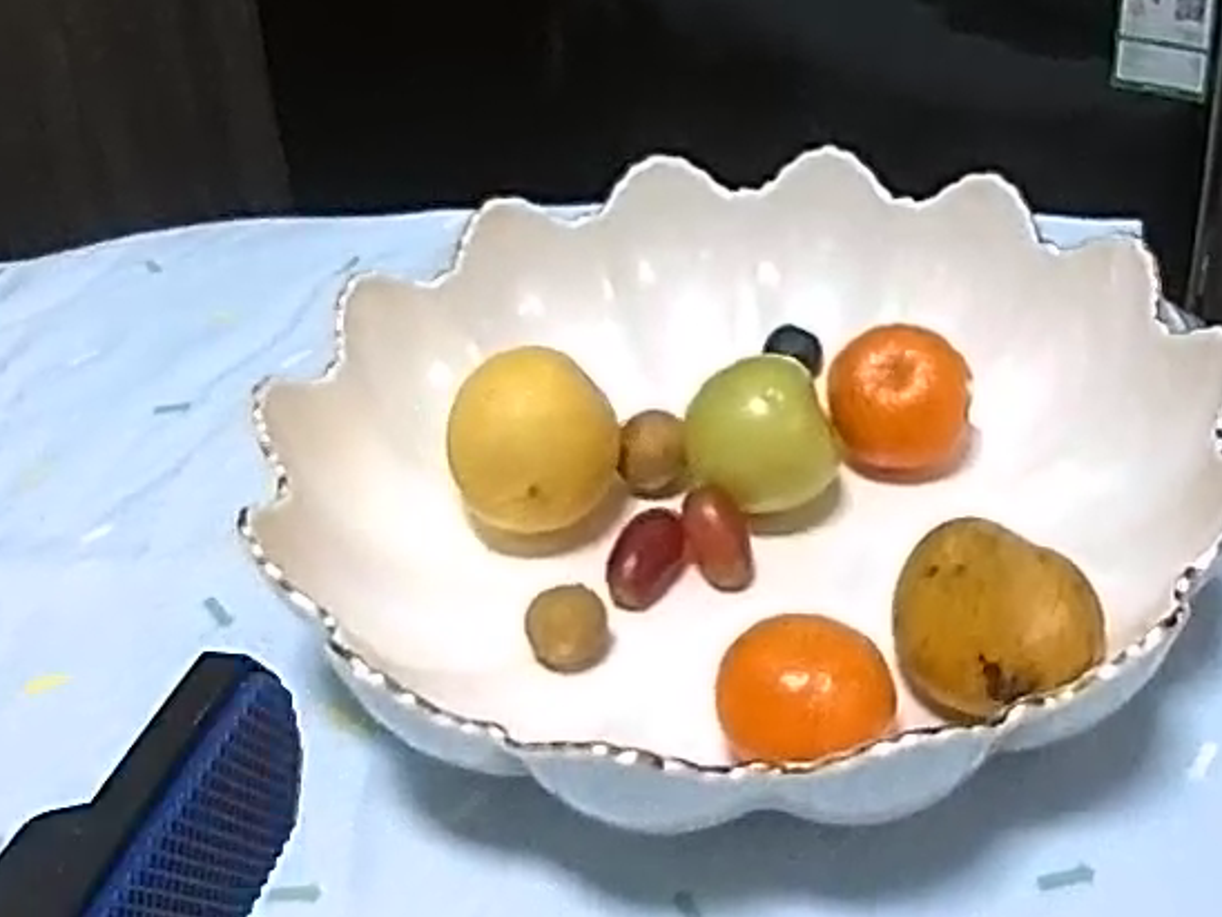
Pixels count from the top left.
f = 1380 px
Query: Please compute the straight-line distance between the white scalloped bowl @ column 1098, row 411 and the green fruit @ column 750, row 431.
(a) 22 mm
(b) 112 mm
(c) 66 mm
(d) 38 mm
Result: b
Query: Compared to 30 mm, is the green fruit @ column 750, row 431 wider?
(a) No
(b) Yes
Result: b
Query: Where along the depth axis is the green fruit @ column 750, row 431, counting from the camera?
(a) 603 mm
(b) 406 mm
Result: b
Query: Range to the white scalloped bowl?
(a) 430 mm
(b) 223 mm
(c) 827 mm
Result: a
